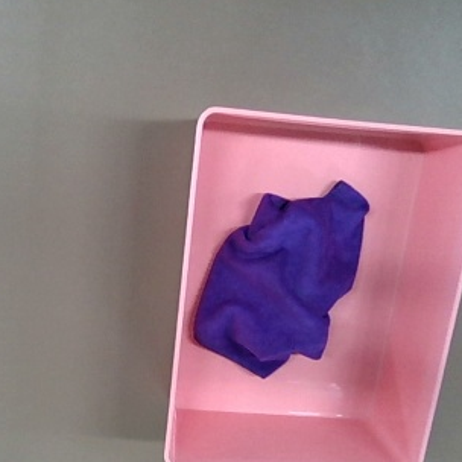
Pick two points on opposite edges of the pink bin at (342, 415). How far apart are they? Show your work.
Actual span ≈ 24.9 cm
Edges: (180, 286), (454, 313)
Apparent span = √((454 - 180)² + (313 - 286)²) = 275 px
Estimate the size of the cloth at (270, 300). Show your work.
Actual span ≈ 18.0 cm
Edges: (243, 365), (315, 197)
Apparent span = √((315 - 243)² + (365 - 197)²) = 183 px
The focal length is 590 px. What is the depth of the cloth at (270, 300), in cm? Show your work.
Depth = focal length × actual span / apparent span = 590 × 18.0 / 183 = 58.0 cm
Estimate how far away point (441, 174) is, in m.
0.54
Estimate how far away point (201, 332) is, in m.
0.59
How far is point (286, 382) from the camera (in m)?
0.62
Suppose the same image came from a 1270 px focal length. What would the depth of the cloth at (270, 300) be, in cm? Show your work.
Depth = focal length × actual span / apparent span = 1270 × 18.0 / 183 = 124.9 cm
